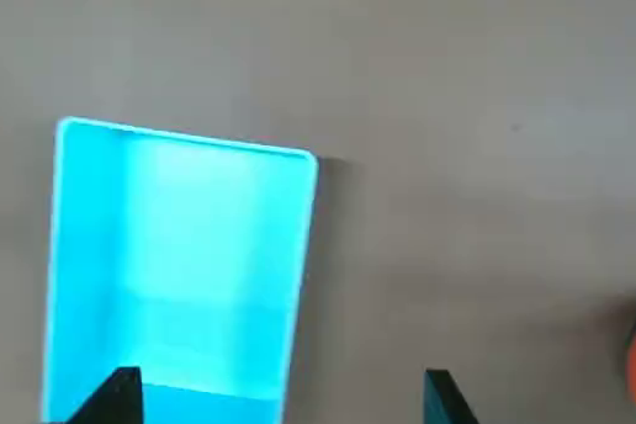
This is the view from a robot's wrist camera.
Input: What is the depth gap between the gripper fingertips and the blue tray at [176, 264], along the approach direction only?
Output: 15.8 in.
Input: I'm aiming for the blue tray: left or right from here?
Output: Looks like left.
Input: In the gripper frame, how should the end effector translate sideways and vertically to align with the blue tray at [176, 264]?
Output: The gripper should go 6.2 in left and 2.0 in down.
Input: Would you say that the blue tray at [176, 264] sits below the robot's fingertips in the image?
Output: No.
